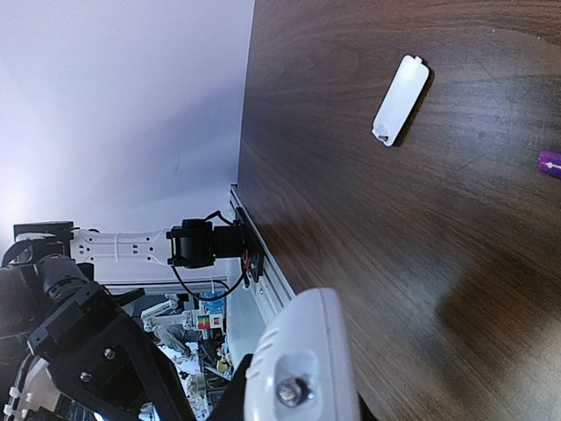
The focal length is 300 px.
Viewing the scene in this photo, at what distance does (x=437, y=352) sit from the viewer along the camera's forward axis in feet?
0.489

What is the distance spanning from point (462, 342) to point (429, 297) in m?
0.035

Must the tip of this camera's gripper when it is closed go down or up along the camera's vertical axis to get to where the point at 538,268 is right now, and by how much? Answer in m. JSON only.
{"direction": "up", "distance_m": 0.028}

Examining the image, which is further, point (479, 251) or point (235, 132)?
point (235, 132)

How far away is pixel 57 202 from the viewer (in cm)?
60.0

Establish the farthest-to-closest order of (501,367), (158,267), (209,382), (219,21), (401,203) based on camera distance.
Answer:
1. (209,382)
2. (158,267)
3. (219,21)
4. (401,203)
5. (501,367)

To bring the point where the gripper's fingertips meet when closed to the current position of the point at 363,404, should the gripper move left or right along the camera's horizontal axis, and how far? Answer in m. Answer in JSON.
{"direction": "right", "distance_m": 0.018}

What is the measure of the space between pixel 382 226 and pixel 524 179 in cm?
11.2

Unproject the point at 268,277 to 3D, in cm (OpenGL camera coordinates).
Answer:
(-2.5, -10.9, -46.4)

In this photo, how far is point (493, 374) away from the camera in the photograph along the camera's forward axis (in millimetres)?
109

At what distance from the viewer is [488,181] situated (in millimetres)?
122

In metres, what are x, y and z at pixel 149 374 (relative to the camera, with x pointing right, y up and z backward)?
(-0.072, -0.089, -0.131)

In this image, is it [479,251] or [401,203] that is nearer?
[479,251]

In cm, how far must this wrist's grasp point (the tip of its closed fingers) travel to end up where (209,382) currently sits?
375.9

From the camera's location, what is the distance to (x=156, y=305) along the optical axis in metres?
1.300

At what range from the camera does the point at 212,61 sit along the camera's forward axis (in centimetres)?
60.5

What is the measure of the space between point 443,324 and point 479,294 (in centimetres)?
3.3

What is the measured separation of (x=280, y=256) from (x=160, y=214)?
1.406 ft

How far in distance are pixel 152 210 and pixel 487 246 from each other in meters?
0.717

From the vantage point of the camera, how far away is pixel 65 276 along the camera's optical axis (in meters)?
0.185

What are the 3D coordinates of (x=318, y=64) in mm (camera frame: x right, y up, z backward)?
(36, 151, -286)

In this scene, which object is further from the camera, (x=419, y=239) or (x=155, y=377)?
(x=419, y=239)

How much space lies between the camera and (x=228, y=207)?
2.490ft

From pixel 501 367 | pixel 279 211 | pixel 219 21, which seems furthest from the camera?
pixel 219 21

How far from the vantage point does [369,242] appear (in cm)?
21.9

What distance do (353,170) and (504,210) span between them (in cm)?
13.7

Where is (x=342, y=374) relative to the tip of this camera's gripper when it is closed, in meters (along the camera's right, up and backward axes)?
(0.012, 0.015, 0.030)
